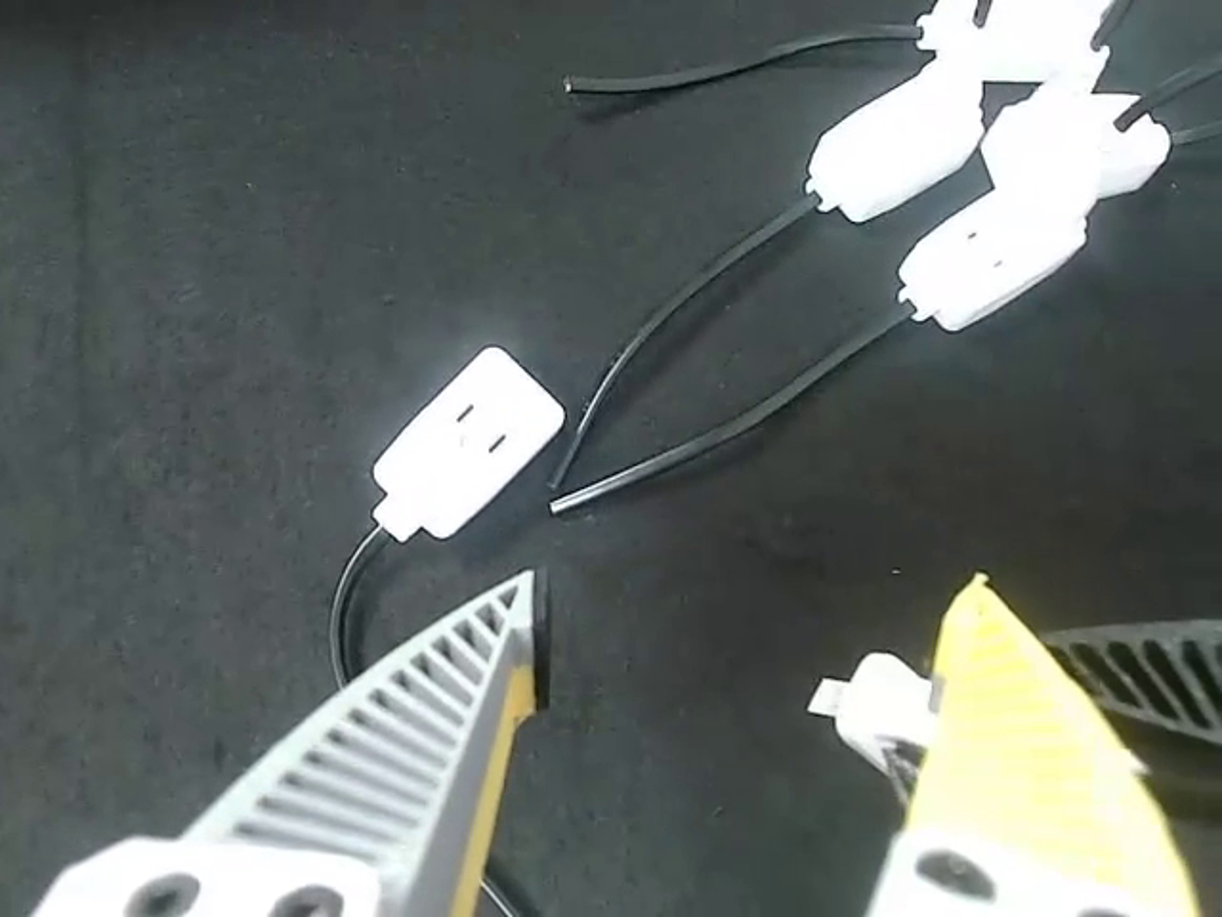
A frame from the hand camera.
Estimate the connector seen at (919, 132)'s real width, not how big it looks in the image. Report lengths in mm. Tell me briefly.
It's about 32 millimetres across.
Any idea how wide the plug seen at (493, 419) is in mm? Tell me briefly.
About 30 millimetres across.
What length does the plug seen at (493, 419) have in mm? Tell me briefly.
Roughly 56 millimetres.
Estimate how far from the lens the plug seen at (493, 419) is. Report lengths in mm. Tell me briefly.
Maybe 233 millimetres.
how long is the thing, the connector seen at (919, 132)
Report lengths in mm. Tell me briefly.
It's 58 millimetres long.
